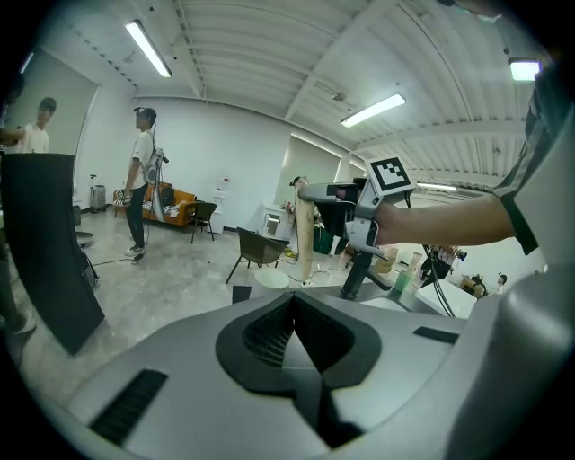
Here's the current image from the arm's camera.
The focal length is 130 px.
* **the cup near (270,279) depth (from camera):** 283 mm
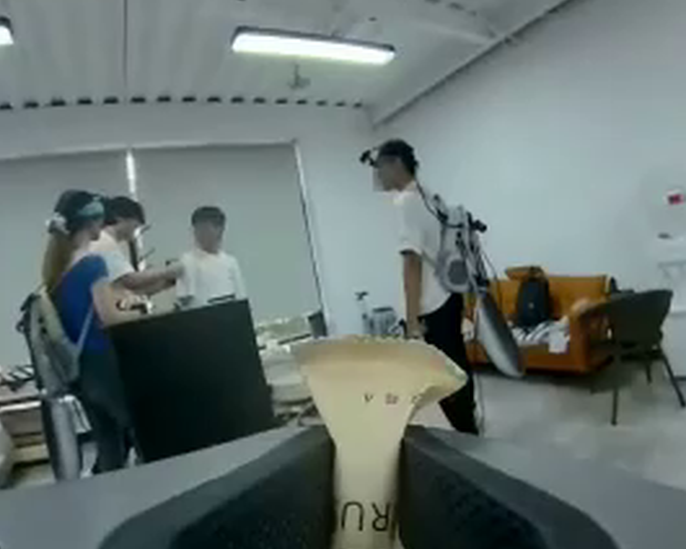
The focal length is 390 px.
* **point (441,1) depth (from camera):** 2438 mm
